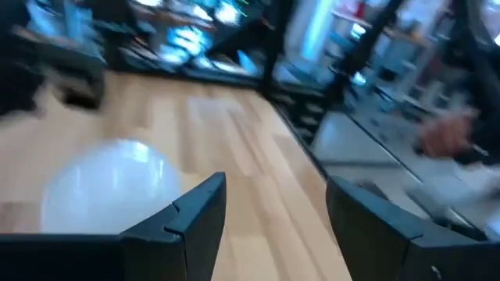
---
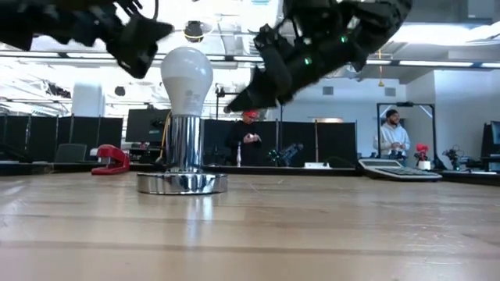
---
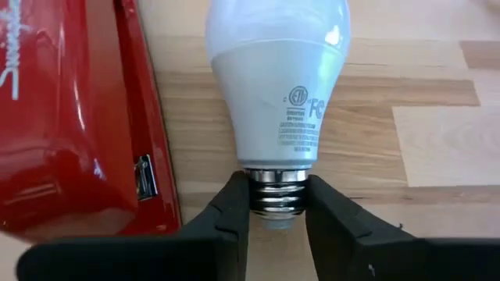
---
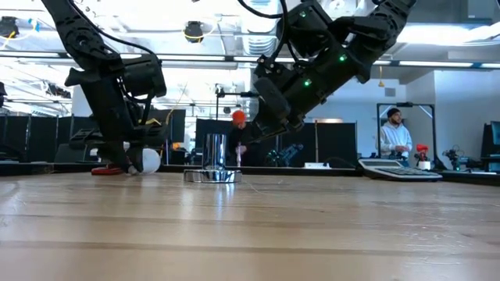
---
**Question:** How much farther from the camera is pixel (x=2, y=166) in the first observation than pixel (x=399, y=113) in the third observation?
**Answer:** 0.143 m

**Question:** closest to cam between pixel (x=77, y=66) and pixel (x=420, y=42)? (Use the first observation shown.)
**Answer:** pixel (x=77, y=66)

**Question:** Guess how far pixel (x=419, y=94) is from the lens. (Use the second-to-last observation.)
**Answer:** approx. 0.131 m

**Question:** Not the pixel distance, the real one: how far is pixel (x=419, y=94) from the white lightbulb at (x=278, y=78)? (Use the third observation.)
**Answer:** approx. 0.092 m

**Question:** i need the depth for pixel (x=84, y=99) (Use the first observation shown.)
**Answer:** approx. 0.178 m

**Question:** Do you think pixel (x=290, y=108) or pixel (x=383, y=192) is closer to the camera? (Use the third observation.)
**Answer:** pixel (x=290, y=108)

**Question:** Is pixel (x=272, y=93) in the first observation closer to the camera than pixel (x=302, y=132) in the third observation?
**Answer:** no

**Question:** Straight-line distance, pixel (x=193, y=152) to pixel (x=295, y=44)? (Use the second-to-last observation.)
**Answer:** approx. 0.058 m

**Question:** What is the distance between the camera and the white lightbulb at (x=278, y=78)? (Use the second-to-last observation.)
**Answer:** approx. 0.083 m

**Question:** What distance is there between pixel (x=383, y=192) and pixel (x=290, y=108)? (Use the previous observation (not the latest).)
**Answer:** approx. 0.062 m

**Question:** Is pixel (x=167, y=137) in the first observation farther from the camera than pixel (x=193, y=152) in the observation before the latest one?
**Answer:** yes

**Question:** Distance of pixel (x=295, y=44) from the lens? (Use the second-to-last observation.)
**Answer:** approx. 0.080 m

